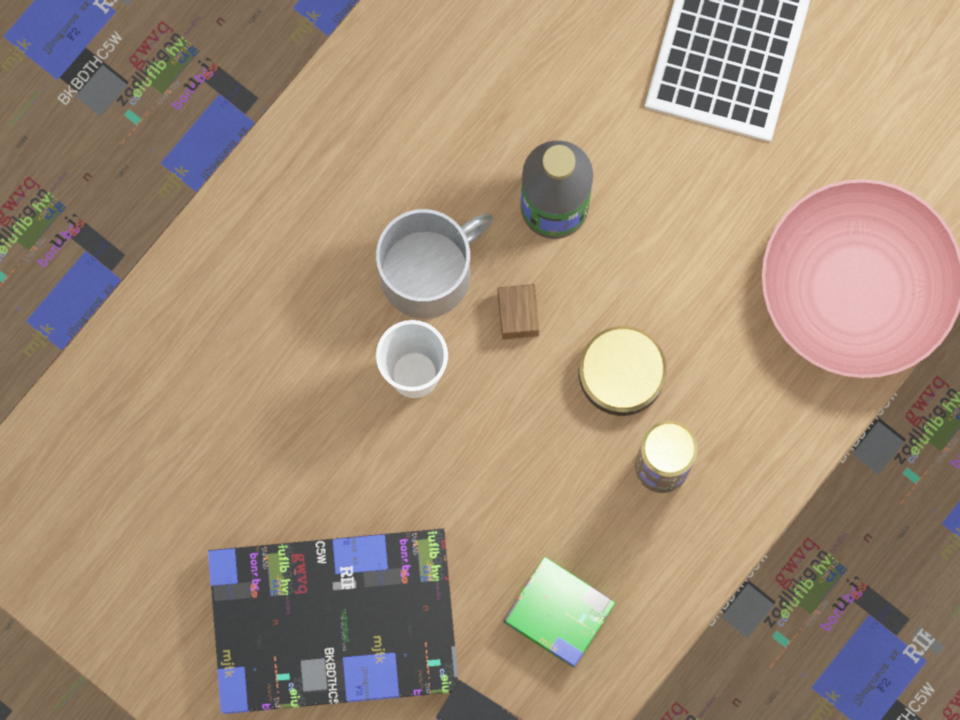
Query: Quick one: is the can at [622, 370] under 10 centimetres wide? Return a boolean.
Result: True
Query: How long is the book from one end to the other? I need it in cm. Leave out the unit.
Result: 23
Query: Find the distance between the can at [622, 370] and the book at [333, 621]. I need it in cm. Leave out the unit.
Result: 37
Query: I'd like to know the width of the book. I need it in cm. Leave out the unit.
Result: 16
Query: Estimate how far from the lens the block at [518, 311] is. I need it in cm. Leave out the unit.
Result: 306
